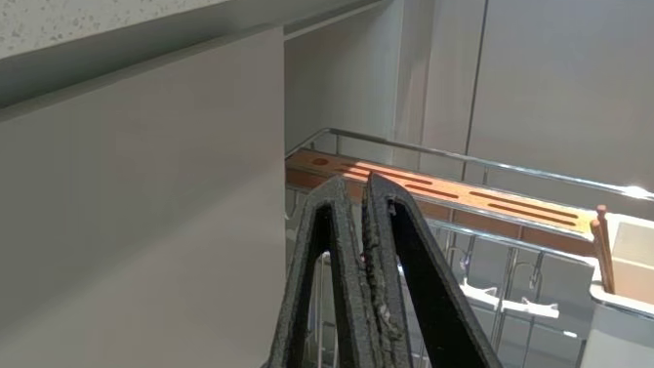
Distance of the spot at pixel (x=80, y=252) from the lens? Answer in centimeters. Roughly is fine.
39
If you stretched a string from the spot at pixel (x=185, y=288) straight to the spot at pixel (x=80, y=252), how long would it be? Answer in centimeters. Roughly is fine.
12
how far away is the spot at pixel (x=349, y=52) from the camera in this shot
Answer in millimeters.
816
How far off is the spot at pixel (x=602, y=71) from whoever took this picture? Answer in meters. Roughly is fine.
0.76
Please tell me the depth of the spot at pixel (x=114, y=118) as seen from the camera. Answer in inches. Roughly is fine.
15
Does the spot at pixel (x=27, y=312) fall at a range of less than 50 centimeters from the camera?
Yes.
